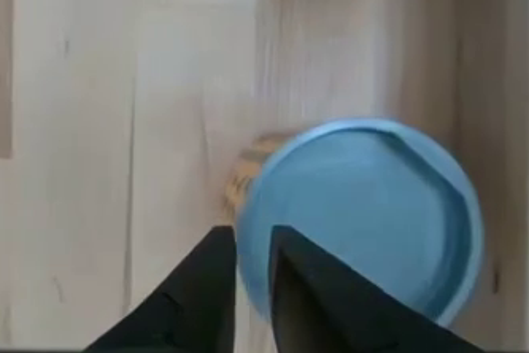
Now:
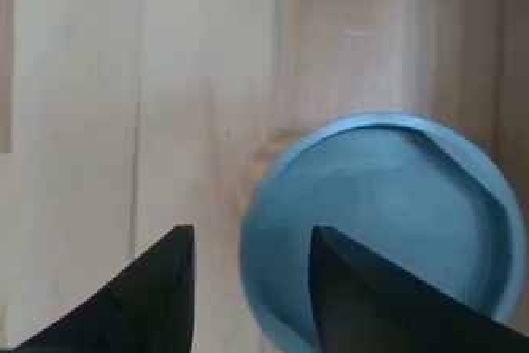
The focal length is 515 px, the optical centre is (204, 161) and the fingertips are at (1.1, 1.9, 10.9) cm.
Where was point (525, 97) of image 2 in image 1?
[482, 98]
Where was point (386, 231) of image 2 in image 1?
[363, 223]
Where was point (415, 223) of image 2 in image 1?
[393, 214]
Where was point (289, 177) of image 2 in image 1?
[278, 177]
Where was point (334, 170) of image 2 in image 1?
[318, 170]
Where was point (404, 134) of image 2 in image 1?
[378, 136]
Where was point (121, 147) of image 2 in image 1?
[116, 152]
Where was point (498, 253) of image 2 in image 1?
[460, 241]
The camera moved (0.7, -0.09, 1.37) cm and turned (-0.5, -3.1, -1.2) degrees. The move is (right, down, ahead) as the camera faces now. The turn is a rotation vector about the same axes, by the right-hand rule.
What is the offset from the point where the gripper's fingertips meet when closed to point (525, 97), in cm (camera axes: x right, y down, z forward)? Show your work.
Match in image 1: (482, 98)
Lens distortion: small
With the camera's turn undone = (482, 98) rotated by (0.5, 3.1, 1.2) degrees = (521, 98)
Shift in x = 521 - 525 = -4 px, too small to triangulate
Estimated depth ~ 15.5 cm
Right of the camera = (x - centre x) * depth / focal length = (525 - 204) * 15.5 / 515 = 9.7 cm
Down from the camera = (y - centre y) * depth / focal length = (97 - 161) * 15.5 / 515 = -1.9 cm
From the fingertips = (right, down, depth) - fingertips = (9.7, -1.9, 15.5) - (1.1, 1.9, 10.9) = (8.6, -3.8, 4.6) cm
Would closing now pinch that exact spot? no
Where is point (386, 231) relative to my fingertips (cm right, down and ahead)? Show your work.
Match in image 1: (363, 223)
Lens distortion: small
With the camera's turn undone = (363, 223) rotated by (0.5, 3.1, 1.2) degrees = (393, 223)
Shift in y = 223 - 231 = -8 px, too small to triangulate
Estimated depth ~ 12.0 cm
Right of the camera = (x - centre x) * depth / focal length = (386 - 204) * 12.0 / 515 = 4.2 cm
Down from the camera = (y - centre y) * depth / focal length = (231 - 161) * 12.0 / 515 = 1.6 cm
From the fingertips = (right, down, depth) - fingertips = (4.2, 1.6, 12.0) - (1.1, 1.9, 10.9) = (3.1, -0.3, 1.1) cm
Would closing now pinch that exact spot? maybe
